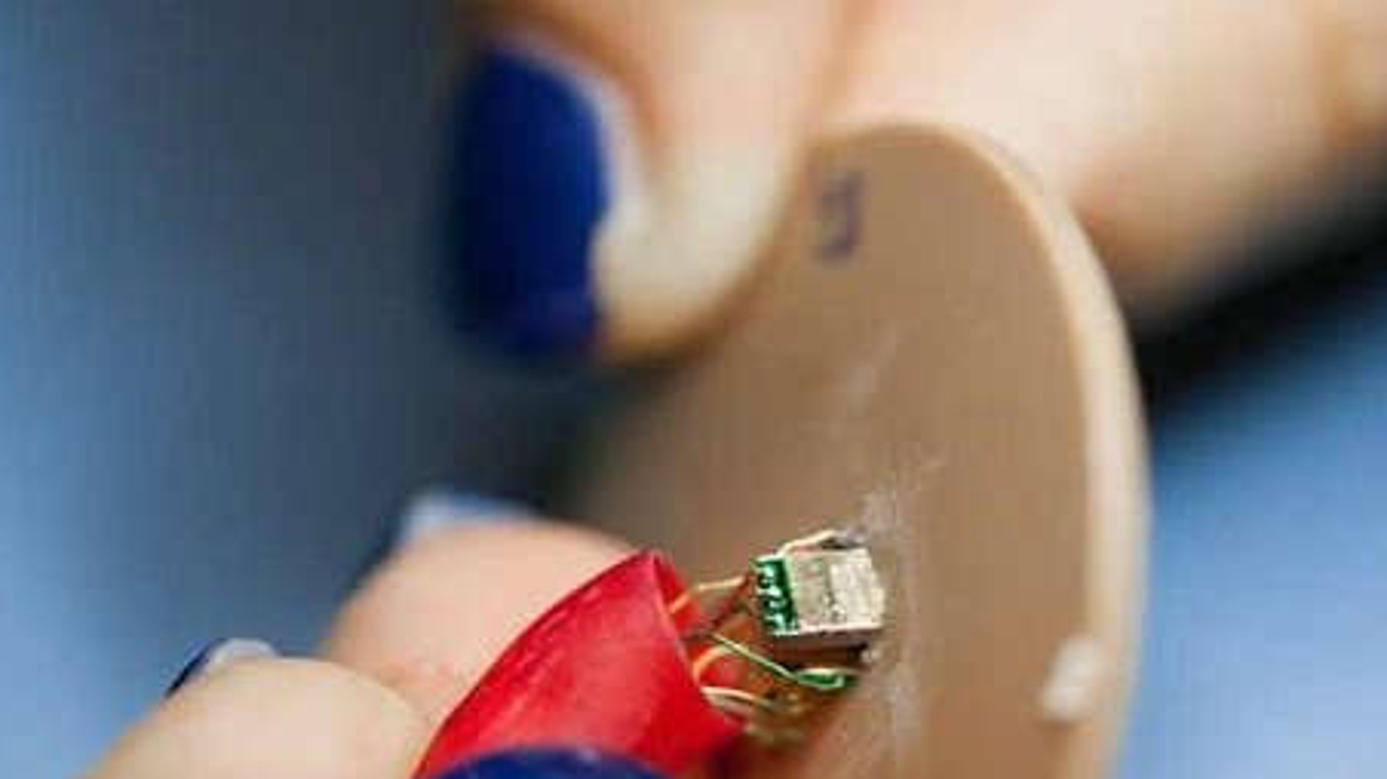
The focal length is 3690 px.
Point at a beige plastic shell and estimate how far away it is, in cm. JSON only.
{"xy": [983, 571], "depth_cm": 14.4}
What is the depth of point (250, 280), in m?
0.211
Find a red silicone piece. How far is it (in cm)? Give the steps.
Pixel: (593, 682)
Opposite edges: (428, 746), (682, 651)
Size in pixels = √((682 - 428)² + (746 - 651)²) = 271 px
Actual size ≈ 1.1 cm
Depth = focal length × actual size / size in pixels = 3690 × 1.1 / 271 = 15.0 cm
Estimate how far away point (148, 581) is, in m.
0.201
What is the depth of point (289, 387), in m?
0.209
